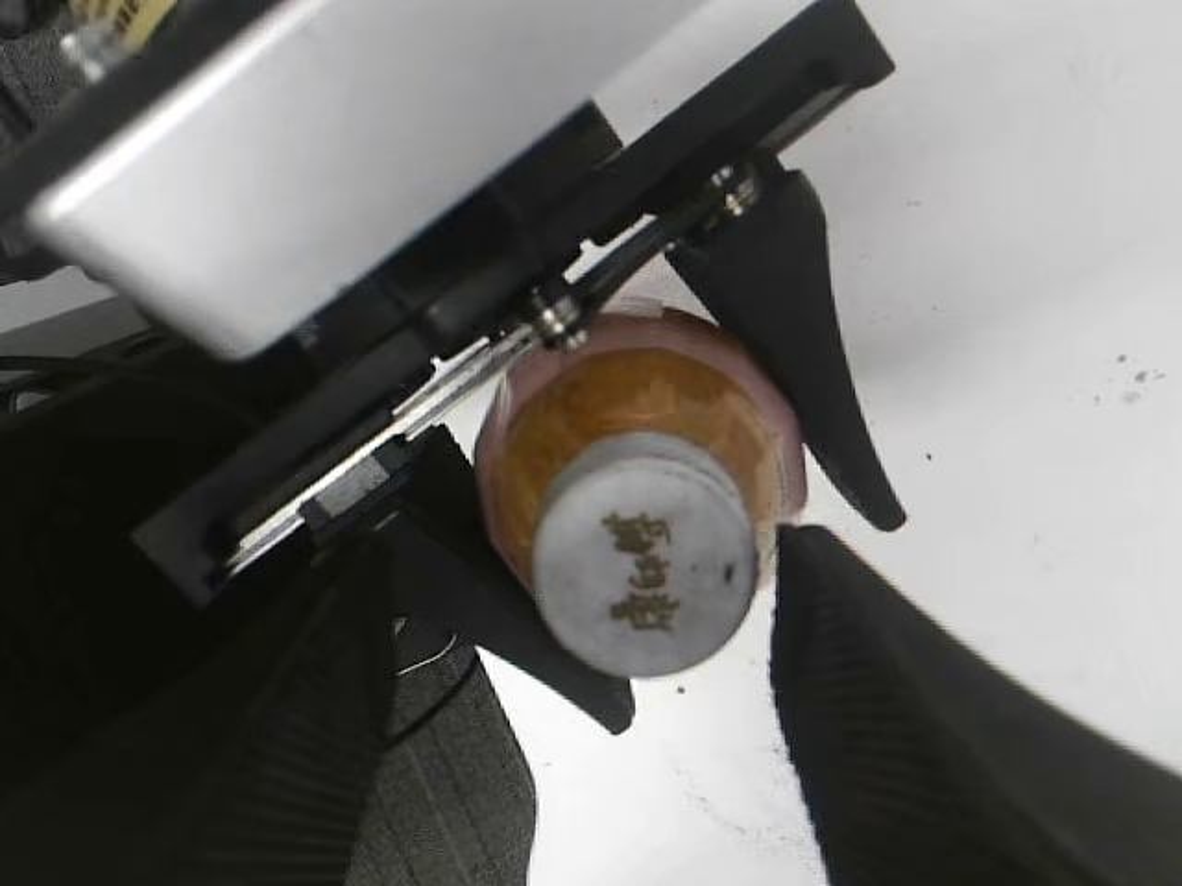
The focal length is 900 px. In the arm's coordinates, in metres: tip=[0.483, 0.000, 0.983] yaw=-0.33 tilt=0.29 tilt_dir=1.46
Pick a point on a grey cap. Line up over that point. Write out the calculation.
Grey cap: at (647, 563)
Spot straight below the gripper: (587, 599)
Error right in the picture ≈ 0.007 m
Error up in the picture ≈ 0.007 m
Picture right, in the arm's axes = (cos(yaw), sin(yaw)) = (cos(-0.33), sin(-0.33)) = (0.946, -0.324)
Picture up, in the arm's axes = (-sin(yaw), cos(yaw)) = (0.324, 0.946)
Move = error right · picture right + error up · picture up = 0.007 · (0.946, -0.324) + 0.007 · (0.324, 0.946) = (0.009, 0.004) m
Target = tip + move = (0.483, 0.000) + (0.009, 0.004) = (0.492, 0.004) m
Distance to move = √(0.009² + 0.004²) = 0.010 m
Lined up to begin with (within 0.02 m)? 0.010 < 0.02, so yes
